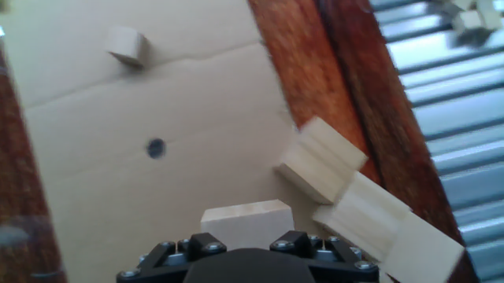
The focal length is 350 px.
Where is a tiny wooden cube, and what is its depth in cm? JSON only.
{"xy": [127, 42], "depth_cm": 37.9}
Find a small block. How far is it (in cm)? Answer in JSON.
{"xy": [422, 259], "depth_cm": 33.1}
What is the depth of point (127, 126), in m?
0.402
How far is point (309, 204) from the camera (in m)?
0.390
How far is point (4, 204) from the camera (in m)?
0.402
